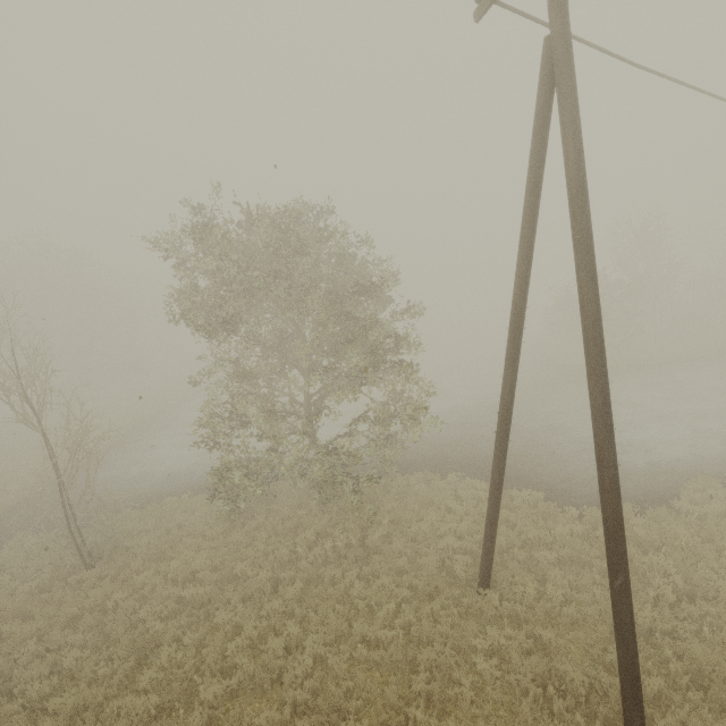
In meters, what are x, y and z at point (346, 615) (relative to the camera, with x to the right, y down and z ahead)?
(-0.40, 6.15, 8.84)

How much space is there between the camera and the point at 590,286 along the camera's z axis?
4.73 meters

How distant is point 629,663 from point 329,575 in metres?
7.34

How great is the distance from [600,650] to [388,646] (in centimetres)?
436

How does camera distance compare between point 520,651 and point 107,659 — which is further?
point 107,659

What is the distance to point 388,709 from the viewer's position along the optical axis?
21.2 ft

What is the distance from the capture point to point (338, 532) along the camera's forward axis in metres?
11.6

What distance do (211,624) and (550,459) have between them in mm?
13453

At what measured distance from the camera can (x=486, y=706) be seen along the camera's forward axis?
6.76m

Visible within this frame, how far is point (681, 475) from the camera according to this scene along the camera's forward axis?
505 inches

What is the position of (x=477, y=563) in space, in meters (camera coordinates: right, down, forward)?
(3.20, 5.62, 10.19)

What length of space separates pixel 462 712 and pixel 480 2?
12.2m

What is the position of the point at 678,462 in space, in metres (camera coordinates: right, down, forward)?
(11.90, 3.74, 13.67)

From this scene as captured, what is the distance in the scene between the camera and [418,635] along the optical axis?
8.21 metres

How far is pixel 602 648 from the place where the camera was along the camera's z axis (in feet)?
24.3

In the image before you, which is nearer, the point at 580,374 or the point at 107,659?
the point at 107,659

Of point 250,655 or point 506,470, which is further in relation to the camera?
point 506,470

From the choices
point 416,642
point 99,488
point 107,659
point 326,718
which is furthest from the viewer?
point 99,488

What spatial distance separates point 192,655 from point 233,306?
9.22 m

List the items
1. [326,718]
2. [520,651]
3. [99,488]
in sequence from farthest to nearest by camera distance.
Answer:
[99,488] → [520,651] → [326,718]

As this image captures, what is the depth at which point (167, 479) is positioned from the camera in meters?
19.5

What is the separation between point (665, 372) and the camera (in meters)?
23.1

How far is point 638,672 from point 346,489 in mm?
7175
